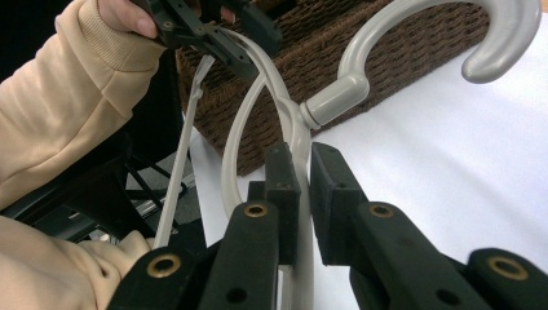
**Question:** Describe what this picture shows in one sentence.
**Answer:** Black gripper jaws are around a pale grey clothes hanger over a white surface, with a woven basket behind it and a person in a beige sleeve on the left.

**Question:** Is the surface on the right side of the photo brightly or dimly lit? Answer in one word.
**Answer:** Brightly

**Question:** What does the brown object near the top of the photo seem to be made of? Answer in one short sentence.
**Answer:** It seems to be made of woven wicker.

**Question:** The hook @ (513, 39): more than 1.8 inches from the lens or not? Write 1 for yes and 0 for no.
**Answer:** 1

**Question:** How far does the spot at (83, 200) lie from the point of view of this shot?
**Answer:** 17.5 inches

